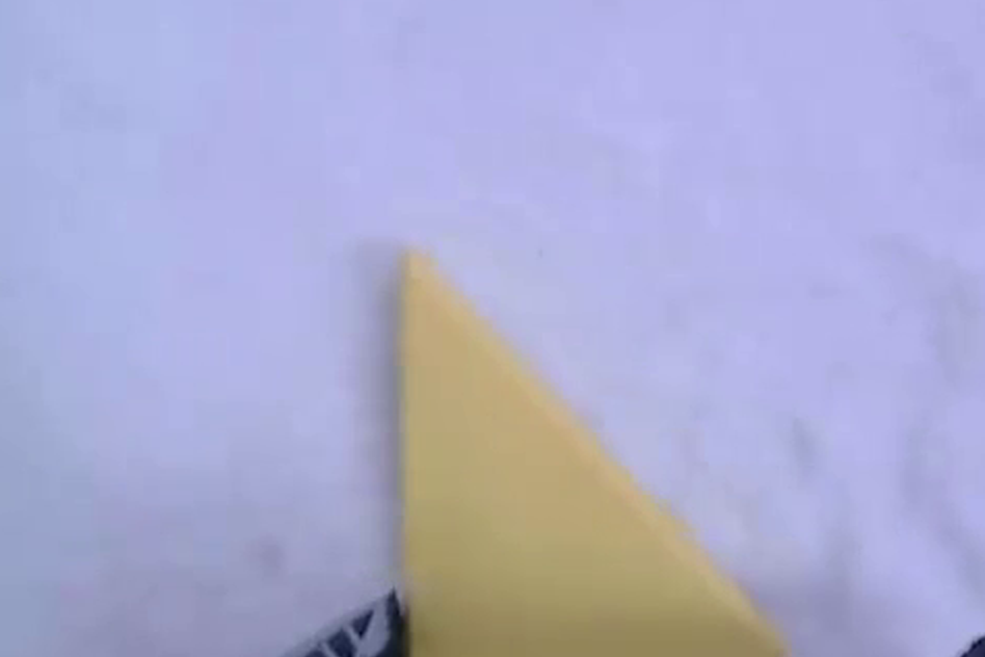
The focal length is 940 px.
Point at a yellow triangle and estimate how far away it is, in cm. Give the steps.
Position in the image: (580, 641)
Opposite edges: (408, 597), (738, 594)
Apparent size = √((738 - 408)² + (597 - 594)²) = 330 px
Real size ≈ 4.2 cm
Depth = focal length · real size / apparent size = 940 · 4.2 / 330 = 12.0 cm
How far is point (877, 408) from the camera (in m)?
0.113
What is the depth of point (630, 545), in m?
0.116
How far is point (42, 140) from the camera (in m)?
0.111
